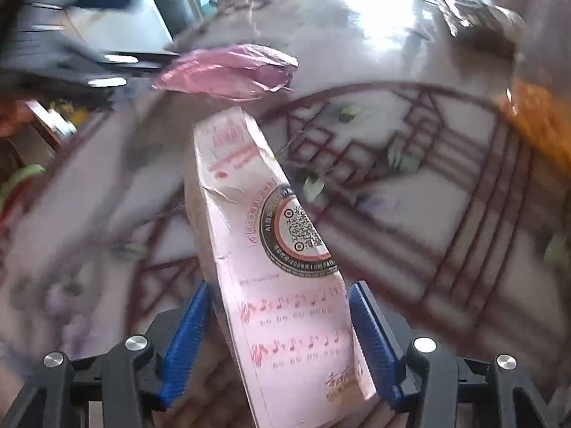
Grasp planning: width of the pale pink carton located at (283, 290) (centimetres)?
4.7cm
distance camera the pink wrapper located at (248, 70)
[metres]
0.243m
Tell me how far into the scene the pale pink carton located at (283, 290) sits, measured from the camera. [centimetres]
11.2cm
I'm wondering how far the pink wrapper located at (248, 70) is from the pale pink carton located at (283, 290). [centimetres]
20.7cm
